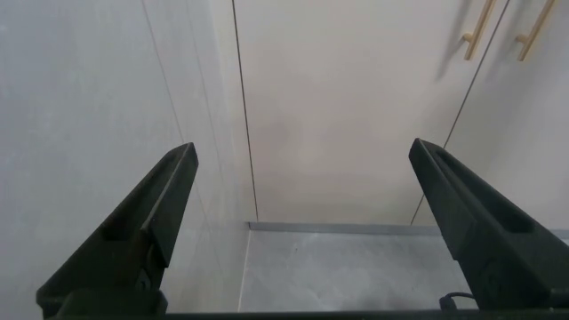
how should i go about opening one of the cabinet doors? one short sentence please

grip its bar handle firmly and pull it gently toward you.

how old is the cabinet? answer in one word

unknown

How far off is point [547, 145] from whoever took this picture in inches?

25.6 inches

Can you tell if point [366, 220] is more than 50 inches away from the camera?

nope

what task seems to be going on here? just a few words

maybe approaching a cabinet to open it

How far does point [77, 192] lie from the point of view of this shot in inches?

8.1 inches

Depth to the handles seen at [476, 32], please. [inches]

19.3 inches

